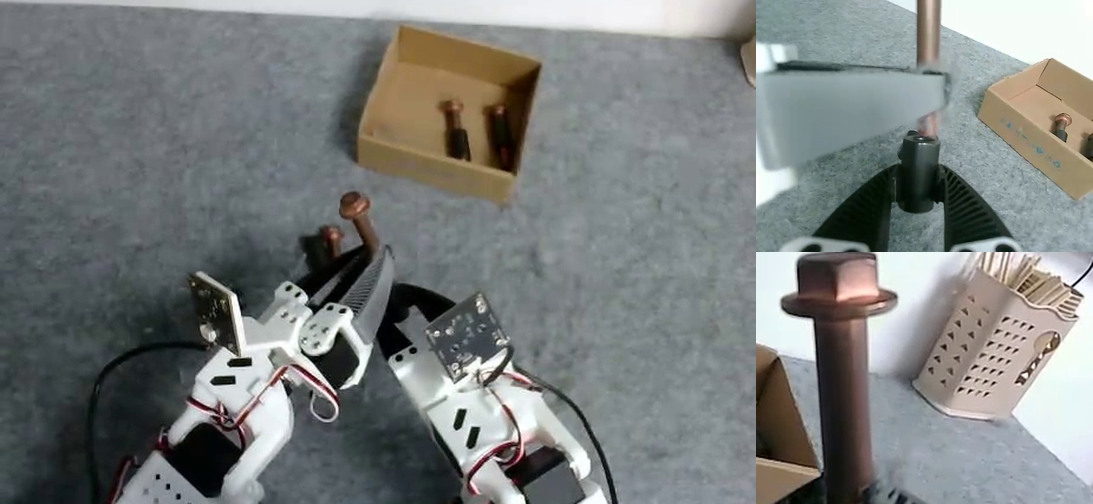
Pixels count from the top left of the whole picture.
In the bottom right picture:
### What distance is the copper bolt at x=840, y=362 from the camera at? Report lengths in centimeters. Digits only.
10.2

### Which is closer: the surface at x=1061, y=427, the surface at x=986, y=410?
surface at x=986, y=410

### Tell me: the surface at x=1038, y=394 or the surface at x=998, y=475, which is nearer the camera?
surface at x=998, y=475

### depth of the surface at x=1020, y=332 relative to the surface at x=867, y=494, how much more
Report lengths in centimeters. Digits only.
53.9

